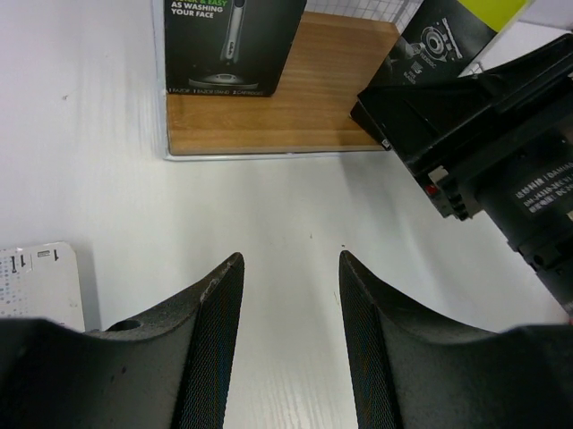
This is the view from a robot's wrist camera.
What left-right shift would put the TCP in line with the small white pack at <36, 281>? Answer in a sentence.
The left/right displacement of the small white pack at <36, 281> relative to the tool tip is 14.8 centimeters left.
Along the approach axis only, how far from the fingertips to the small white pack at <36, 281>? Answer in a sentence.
The gripper's remaining advance to be level with the small white pack at <36, 281> is 1.9 centimeters.
